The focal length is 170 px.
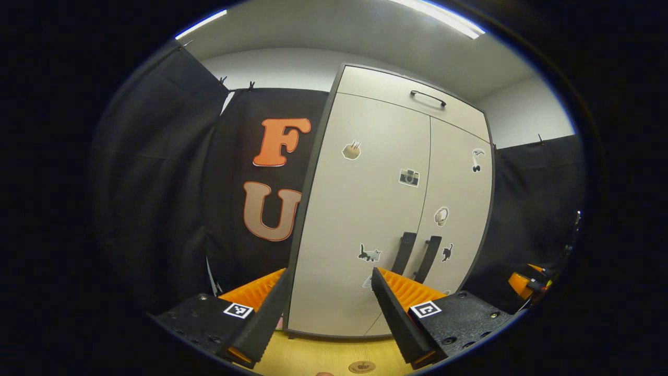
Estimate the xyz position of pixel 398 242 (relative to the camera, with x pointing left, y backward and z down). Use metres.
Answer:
(-0.141, -0.323, 0.126)

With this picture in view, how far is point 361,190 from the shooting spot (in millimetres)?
329

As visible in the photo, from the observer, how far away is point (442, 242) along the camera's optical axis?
0.328 meters

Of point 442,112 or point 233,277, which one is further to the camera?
point 233,277

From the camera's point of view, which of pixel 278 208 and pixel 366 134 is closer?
pixel 366 134

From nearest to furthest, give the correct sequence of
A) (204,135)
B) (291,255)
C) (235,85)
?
(291,255) → (204,135) → (235,85)

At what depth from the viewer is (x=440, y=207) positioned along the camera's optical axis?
33.1 centimetres

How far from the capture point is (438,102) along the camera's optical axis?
0.355m

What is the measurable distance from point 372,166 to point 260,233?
0.755m

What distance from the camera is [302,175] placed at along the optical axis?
0.848 metres

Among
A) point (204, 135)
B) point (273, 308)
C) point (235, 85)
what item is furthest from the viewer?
point (235, 85)

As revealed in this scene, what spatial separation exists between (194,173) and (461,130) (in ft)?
3.714

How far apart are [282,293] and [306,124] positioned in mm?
944

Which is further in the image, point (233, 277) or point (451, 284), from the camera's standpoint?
point (233, 277)

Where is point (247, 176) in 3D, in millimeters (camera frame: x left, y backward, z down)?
(465, -814, -84)

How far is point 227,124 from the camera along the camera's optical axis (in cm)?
80.4

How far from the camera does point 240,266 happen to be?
0.812 meters

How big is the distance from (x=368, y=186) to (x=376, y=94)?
274 mm

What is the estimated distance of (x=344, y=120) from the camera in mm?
347

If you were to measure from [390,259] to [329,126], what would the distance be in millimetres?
360

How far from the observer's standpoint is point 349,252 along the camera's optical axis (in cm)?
32.0

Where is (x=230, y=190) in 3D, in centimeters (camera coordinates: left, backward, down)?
(56.3, -79.6, -0.1)

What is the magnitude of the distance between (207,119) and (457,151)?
1150mm
